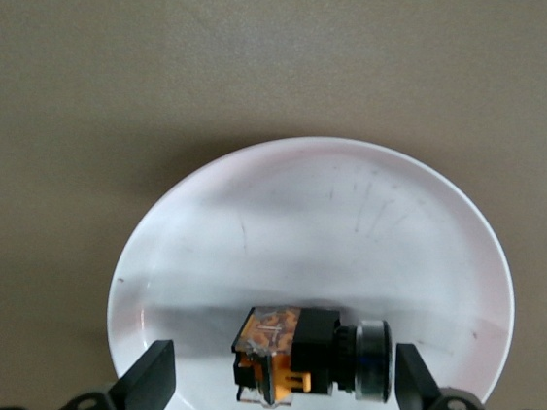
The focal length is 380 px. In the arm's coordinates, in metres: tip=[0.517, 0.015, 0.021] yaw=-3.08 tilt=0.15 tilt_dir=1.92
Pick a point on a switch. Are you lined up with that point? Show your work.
Switch: at (306, 365)
Spot straight below the gripper: (288, 352)
Error right in the image ≈ 0.008 m
Error up in the image ≈ 0.000 m
Image right, in the arm's axes = (cos(yaw), sin(yaw)) = (cos(-3.08), sin(-3.08)) = (-0.998, -0.062)
Image up, in the arm's axes = (-sin(yaw), cos(yaw)) = (0.062, -0.998)
Move = error right × image right + error up × image up = 0.008 × (-0.998, -0.062) + 0.000 × (0.062, -0.998) = (-0.008, 0.000) m
New position = tip + move = (0.517, 0.015) + (-0.008, 0.000) = (0.509, 0.015) m
Distance to move = √((-0.008)² + 0.000²) = 0.008 m
Lined up (within 0.02 m)? 0.008 < 0.02, so yes
